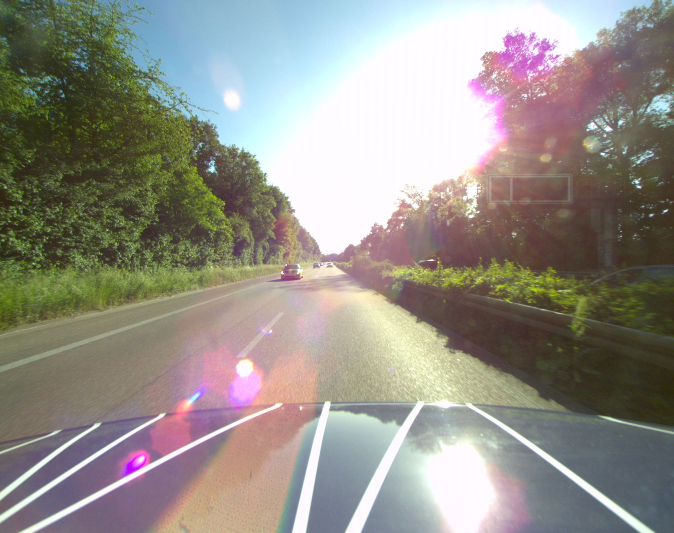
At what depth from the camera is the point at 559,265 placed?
24.2m

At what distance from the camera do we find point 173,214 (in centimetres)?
2236

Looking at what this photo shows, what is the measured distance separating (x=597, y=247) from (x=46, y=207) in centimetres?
3313

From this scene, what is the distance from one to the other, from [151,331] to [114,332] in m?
0.96

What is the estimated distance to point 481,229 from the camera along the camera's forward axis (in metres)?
36.6

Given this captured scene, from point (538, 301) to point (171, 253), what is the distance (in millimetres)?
22272

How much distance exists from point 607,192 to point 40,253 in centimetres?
3359

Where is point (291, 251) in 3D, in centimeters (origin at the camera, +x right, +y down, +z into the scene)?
(-1275, -420, 7562)

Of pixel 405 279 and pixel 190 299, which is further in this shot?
pixel 190 299

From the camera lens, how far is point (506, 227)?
33533 millimetres

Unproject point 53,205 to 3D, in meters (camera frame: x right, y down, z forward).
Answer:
(-12.62, -2.68, 11.77)

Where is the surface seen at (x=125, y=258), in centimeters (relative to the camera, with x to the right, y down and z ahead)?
(-1229, -49, 1554)

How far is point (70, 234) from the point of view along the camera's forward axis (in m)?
12.2

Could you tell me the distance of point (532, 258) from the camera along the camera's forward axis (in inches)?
1078

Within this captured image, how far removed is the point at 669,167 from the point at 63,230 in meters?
32.5

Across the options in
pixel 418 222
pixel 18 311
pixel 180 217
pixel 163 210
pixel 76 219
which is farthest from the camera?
pixel 418 222

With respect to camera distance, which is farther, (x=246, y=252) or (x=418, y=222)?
(x=418, y=222)

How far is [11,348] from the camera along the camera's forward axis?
5.78 meters

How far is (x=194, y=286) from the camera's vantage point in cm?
1664

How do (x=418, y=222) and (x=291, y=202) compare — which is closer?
(x=291, y=202)

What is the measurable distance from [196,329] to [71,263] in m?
9.88

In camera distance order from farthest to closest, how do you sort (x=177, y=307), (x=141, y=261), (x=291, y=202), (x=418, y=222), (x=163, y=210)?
(x=418, y=222) → (x=291, y=202) → (x=163, y=210) → (x=141, y=261) → (x=177, y=307)

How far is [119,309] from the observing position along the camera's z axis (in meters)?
10.4
